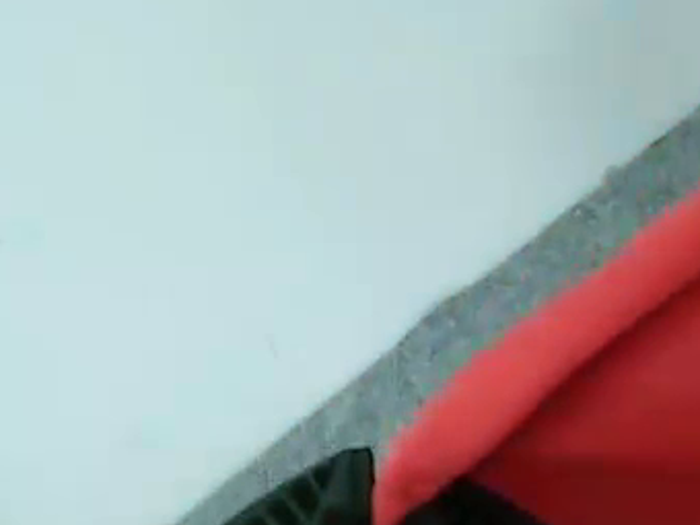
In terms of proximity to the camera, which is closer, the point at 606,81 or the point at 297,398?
the point at 606,81

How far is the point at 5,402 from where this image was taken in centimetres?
47.3

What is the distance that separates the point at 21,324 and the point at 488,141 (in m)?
0.233

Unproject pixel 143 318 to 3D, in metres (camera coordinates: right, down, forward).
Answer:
(-0.099, 0.027, 0.459)

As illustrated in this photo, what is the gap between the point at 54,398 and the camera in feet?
1.565

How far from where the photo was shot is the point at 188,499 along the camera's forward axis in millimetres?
540

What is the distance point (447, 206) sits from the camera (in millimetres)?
454

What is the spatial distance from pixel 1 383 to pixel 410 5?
265 mm

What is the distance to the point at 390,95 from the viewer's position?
41.3 cm

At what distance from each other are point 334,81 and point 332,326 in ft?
0.449

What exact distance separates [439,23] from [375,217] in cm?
9.8

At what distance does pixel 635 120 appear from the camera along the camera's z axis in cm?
44.1

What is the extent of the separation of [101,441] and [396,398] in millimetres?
159

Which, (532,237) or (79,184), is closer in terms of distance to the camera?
(79,184)

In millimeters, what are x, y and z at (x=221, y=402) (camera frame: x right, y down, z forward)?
(-69, 75, 501)

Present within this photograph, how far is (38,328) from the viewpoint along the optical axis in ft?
1.476

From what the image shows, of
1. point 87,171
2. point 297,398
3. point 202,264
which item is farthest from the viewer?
point 297,398

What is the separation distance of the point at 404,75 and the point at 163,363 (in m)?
0.190

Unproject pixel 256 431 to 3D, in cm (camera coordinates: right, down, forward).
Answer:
(-5.2, 9.4, 51.7)

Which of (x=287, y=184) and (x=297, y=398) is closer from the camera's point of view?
(x=287, y=184)

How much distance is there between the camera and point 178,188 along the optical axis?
420mm

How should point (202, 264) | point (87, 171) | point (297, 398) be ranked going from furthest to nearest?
point (297, 398)
point (202, 264)
point (87, 171)

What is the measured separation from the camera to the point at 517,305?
0.444 metres
